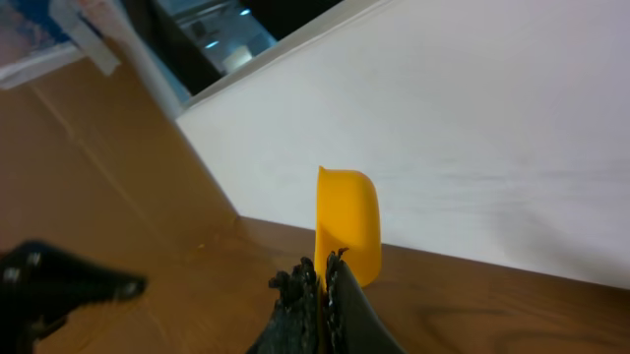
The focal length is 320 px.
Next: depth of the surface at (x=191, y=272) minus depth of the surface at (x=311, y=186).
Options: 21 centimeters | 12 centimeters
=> 21 centimeters
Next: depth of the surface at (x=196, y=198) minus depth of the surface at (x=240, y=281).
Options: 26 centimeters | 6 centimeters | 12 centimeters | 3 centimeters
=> 26 centimeters
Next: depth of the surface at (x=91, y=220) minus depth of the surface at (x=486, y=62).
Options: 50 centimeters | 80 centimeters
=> 50 centimeters
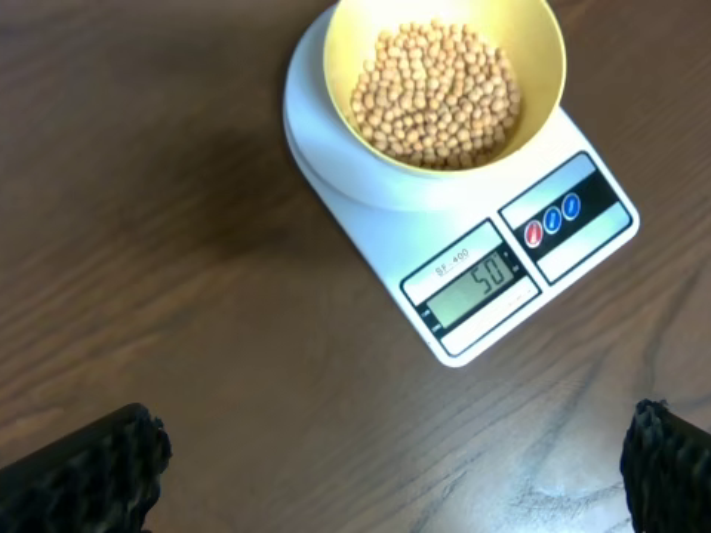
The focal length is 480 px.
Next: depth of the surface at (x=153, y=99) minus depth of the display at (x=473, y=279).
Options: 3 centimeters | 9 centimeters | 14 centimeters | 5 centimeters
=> 5 centimeters
